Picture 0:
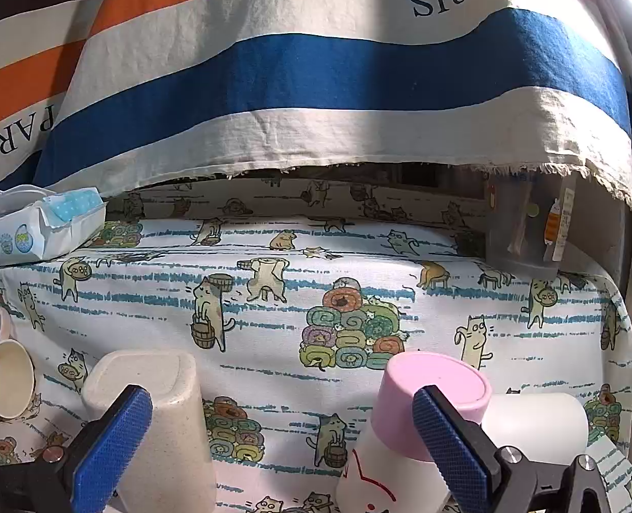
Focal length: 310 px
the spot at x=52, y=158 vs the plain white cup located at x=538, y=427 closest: the plain white cup located at x=538, y=427
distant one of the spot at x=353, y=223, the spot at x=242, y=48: the spot at x=353, y=223
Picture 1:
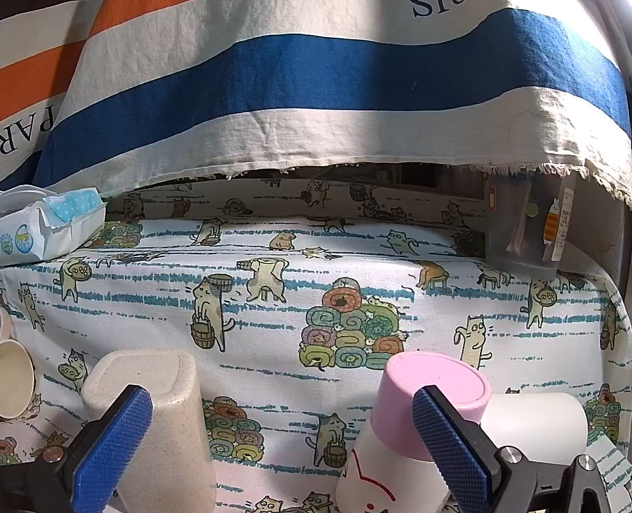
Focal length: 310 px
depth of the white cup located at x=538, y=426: 16 cm
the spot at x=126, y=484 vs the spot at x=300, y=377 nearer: the spot at x=126, y=484
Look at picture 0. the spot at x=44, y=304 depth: 20 cm
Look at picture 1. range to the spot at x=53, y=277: 20 cm
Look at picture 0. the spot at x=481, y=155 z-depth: 20 cm
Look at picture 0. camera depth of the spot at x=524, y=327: 21 cm
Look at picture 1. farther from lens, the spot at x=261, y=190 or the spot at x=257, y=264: the spot at x=261, y=190
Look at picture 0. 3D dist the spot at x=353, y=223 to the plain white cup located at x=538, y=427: 25 cm
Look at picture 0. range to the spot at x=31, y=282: 20 cm
